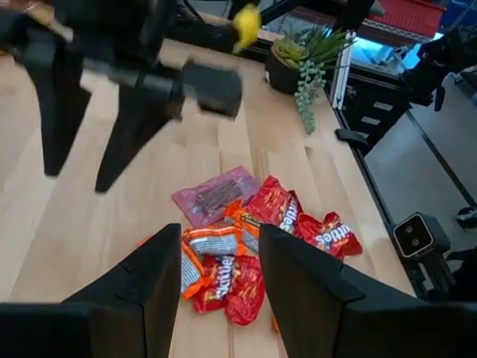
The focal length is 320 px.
Q1. I'm aiming for the red candy packet at (329, 235): left or right from here?
A1. Right.

Q2. What forward advance puts the fingertips level with the pinkish-mauve packet at (201, 200)?
A2. 25.3 cm.

Q3. Project the fingertip-to-red candy packet at (329, 235) vector onto the approach axis: how long is it?
A3. 23.2 cm.

Q4. My fingers vs the pinkish-mauve packet at (201, 200): how far apart, left to right?
A4. 0.6 cm left.

